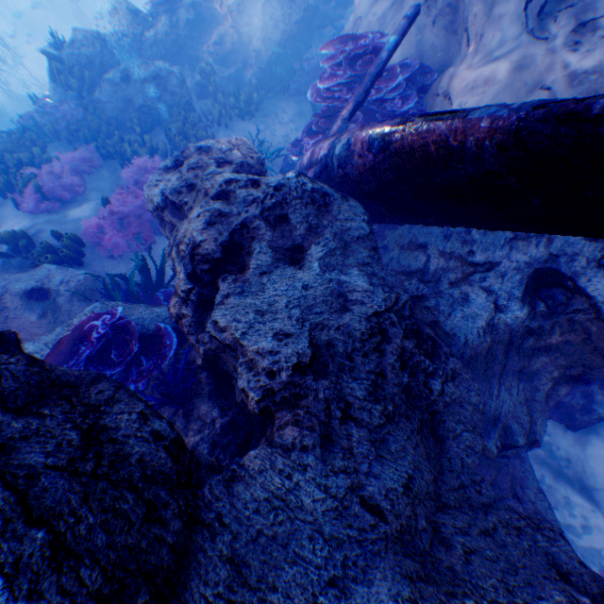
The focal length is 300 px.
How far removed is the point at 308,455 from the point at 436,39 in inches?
307

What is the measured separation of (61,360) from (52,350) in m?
0.41

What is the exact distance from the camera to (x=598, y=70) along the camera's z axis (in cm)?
360

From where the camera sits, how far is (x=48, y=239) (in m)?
6.61

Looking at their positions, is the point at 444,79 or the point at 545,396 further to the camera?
the point at 444,79

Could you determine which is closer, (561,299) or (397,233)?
(561,299)

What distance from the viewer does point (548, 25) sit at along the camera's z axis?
401 centimetres

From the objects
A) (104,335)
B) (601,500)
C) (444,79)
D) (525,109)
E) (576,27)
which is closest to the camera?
(525,109)

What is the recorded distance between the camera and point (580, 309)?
2875mm

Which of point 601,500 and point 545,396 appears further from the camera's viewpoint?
point 601,500

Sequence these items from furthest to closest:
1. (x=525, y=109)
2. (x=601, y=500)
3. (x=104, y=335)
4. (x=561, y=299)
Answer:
1. (x=601, y=500)
2. (x=104, y=335)
3. (x=561, y=299)
4. (x=525, y=109)

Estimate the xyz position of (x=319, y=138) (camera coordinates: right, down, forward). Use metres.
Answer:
(0.36, -3.35, 6.17)

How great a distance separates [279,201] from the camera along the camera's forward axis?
302cm

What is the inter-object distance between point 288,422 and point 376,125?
281 cm

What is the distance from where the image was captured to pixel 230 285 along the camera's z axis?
2.66 meters

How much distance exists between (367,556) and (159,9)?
15.2 meters

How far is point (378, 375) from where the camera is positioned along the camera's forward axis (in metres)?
2.36

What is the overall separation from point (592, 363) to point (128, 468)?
167 inches

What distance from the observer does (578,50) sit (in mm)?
3709

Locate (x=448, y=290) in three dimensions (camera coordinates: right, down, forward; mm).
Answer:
(1627, -131, 3348)

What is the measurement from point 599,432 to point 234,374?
5800 millimetres

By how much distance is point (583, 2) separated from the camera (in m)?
3.76

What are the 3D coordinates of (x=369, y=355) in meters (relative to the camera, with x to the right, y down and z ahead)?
(0.54, 0.43, 2.42)
